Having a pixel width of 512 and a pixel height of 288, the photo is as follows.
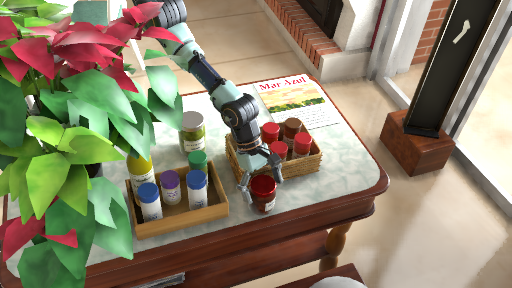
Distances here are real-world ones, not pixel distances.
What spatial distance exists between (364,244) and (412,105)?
0.735 metres

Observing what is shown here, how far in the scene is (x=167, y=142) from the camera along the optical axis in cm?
132.9

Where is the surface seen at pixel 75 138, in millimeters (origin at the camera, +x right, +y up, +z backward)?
(-294, 9, -699)

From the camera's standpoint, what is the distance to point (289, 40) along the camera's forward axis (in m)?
3.141

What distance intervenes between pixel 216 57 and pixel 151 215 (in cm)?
209.0

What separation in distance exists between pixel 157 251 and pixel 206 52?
2.178 metres

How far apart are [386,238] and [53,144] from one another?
1.687 metres

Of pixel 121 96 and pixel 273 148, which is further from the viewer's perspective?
pixel 273 148

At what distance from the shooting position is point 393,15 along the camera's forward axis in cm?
255.9

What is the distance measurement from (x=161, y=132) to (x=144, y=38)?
1.982 metres

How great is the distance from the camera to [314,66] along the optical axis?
2840mm

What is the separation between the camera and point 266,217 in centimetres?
115.1

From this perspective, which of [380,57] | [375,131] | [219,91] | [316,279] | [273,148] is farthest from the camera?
[380,57]

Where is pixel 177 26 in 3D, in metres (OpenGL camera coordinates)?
(-0.188, 0.282, -1.030)

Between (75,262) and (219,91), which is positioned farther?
(219,91)

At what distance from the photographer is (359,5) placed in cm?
254.8

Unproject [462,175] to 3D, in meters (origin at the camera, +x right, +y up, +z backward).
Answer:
(1.117, -0.170, -2.322)

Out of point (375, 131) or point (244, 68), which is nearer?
point (375, 131)

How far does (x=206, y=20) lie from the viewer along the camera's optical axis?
335.1cm

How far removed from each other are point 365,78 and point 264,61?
700mm

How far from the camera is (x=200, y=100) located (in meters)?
1.479

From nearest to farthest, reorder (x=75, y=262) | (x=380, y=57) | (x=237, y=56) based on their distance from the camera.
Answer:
(x=75, y=262), (x=380, y=57), (x=237, y=56)

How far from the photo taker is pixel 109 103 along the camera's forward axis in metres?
0.754
